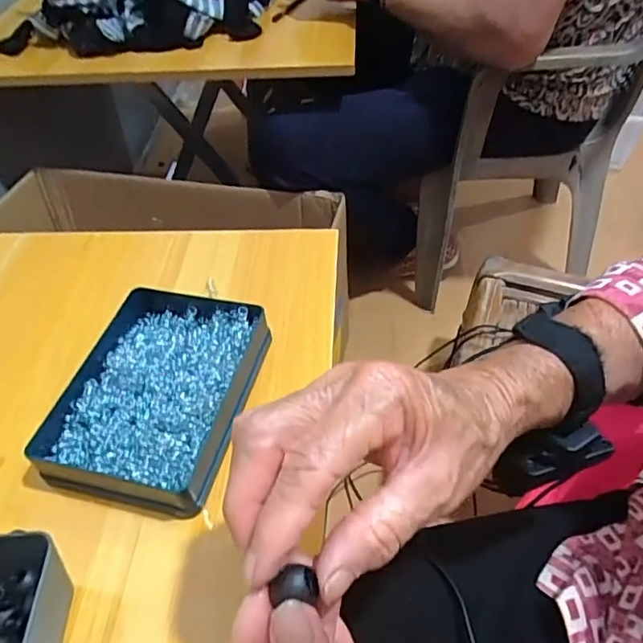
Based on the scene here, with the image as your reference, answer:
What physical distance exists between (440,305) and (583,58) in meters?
0.500

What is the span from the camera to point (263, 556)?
0.190 metres

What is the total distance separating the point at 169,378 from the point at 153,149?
1.296 m

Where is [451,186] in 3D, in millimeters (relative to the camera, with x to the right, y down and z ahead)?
(214, -222, 900)

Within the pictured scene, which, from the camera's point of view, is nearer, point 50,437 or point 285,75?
point 50,437

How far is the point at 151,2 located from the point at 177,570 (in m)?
0.741

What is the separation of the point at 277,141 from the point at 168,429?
592 mm

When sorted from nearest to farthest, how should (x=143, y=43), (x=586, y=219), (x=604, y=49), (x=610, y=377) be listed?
(x=610, y=377) < (x=604, y=49) < (x=143, y=43) < (x=586, y=219)

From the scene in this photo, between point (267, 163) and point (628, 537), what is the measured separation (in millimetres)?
666

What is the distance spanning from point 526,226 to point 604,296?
38.76 inches

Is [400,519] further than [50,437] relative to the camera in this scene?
No

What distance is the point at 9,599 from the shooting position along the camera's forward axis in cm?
26.8

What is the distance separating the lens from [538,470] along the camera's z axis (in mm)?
306

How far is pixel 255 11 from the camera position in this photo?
82.7 cm

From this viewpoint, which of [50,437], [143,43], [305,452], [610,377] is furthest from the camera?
[143,43]

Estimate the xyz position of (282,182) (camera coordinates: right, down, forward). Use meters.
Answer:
(-0.059, -0.209, 0.823)

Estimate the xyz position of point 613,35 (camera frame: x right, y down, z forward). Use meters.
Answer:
(0.395, -0.386, 0.738)

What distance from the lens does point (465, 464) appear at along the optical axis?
22.2 cm

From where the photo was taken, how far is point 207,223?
89.6 cm

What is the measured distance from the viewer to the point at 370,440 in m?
0.203

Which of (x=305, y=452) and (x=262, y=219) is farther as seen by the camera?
(x=262, y=219)

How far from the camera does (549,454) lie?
0.307 meters

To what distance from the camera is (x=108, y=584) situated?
301mm
